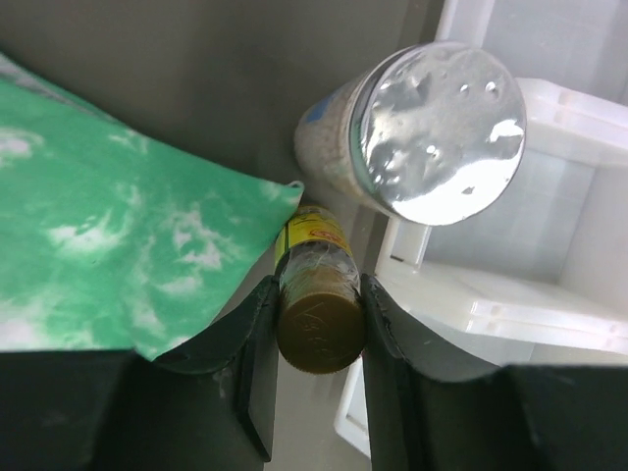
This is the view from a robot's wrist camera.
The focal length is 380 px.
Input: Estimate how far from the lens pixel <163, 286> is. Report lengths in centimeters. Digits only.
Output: 22.0
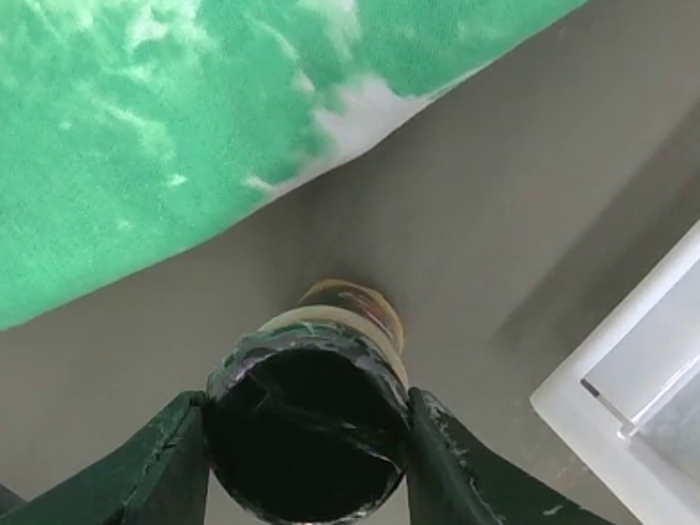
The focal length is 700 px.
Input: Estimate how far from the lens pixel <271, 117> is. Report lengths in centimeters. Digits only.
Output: 19.6
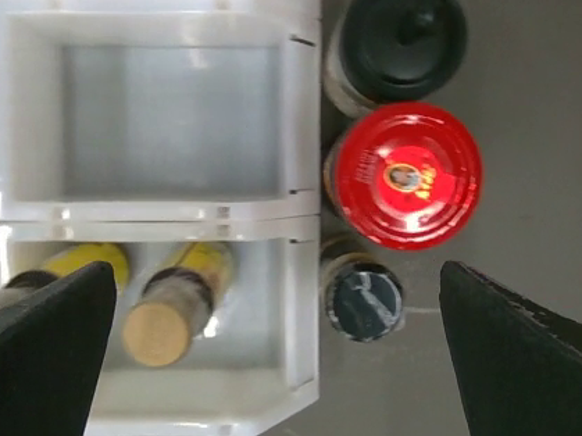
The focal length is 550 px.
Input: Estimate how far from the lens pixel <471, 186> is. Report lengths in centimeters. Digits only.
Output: 24.0
